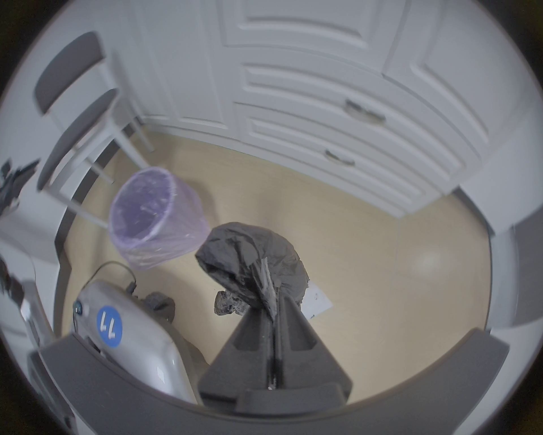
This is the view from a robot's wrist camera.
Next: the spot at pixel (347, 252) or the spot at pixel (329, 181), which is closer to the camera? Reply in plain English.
It looks like the spot at pixel (347, 252) is nearer.
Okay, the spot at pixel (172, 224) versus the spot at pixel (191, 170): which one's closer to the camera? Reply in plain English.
The spot at pixel (172, 224) is nearer.
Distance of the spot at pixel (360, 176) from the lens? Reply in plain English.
47.7 centimeters.
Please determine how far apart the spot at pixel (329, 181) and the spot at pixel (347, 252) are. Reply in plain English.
Straight line: 29.6 centimeters.
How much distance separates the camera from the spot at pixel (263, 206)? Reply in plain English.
It's roughly 56.0 centimeters from the lens.
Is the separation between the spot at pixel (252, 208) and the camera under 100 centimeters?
Yes.
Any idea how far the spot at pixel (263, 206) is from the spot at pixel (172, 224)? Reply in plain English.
Straight line: 33.3 centimeters.
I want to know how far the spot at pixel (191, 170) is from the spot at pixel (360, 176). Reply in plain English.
Estimated: 72.0 centimeters.
